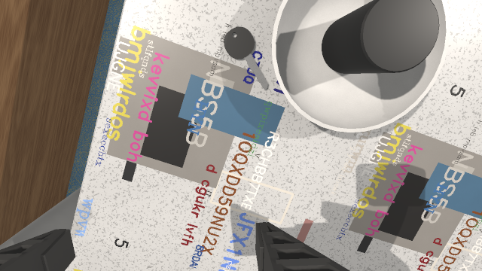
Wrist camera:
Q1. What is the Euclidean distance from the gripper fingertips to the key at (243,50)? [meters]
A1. 0.163 m

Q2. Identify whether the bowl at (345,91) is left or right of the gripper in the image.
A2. Right

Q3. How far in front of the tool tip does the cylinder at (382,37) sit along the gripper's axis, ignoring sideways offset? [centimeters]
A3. 6.0 cm

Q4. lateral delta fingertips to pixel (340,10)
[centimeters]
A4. Right 12.2 cm

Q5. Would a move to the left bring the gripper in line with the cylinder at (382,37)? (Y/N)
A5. N

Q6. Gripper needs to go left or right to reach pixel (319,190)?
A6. Right

